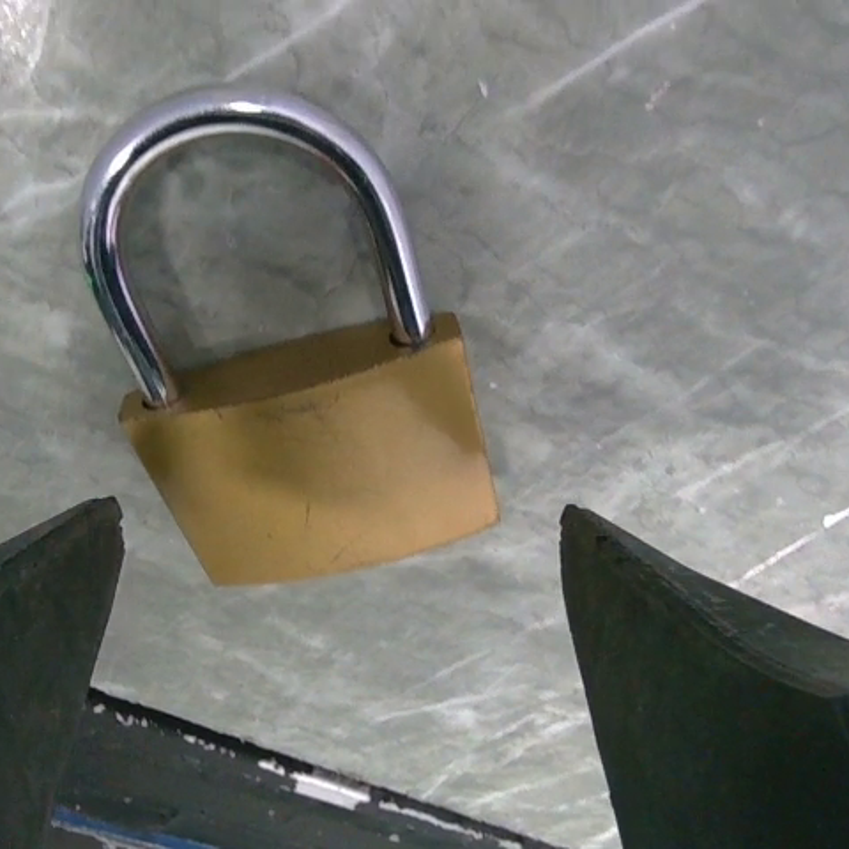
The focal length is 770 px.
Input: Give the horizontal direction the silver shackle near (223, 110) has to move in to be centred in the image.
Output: right
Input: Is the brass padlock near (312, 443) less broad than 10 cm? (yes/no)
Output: yes
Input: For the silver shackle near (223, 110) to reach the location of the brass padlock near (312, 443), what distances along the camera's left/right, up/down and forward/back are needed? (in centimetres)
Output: 1.1 cm right, then 5.1 cm down, then 3.2 cm forward
